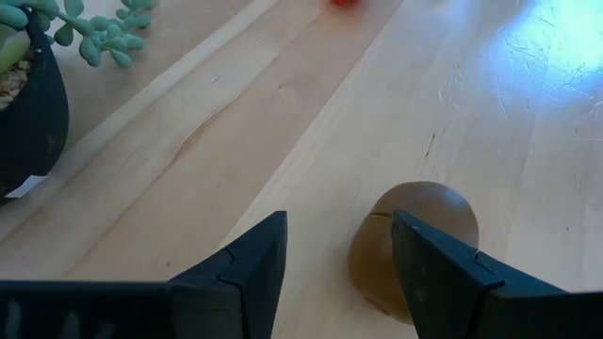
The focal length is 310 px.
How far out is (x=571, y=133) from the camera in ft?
0.793

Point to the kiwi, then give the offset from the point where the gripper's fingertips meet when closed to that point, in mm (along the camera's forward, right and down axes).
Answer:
(375, 259), offset (16, 19, 17)

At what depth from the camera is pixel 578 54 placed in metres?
0.297

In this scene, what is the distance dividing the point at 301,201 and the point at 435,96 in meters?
0.140

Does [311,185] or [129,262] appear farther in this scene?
[311,185]

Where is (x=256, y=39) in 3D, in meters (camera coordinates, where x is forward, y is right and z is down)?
(0.215, -0.034, -0.095)

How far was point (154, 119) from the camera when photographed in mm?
169

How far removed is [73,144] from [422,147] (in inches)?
7.98

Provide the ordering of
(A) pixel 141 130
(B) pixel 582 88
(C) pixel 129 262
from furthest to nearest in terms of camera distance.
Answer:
(B) pixel 582 88 → (A) pixel 141 130 → (C) pixel 129 262

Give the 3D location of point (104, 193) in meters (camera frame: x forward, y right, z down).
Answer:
(0.145, -0.096, 0.010)

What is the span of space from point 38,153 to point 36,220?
0.034m

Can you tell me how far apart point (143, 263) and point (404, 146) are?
0.163m

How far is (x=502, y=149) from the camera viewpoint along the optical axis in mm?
219

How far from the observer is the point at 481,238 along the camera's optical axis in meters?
0.181

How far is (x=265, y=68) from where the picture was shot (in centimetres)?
20.4

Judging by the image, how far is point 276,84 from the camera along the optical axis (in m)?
0.200

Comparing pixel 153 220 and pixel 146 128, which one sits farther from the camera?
pixel 146 128

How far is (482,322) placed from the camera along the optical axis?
5.1 centimetres
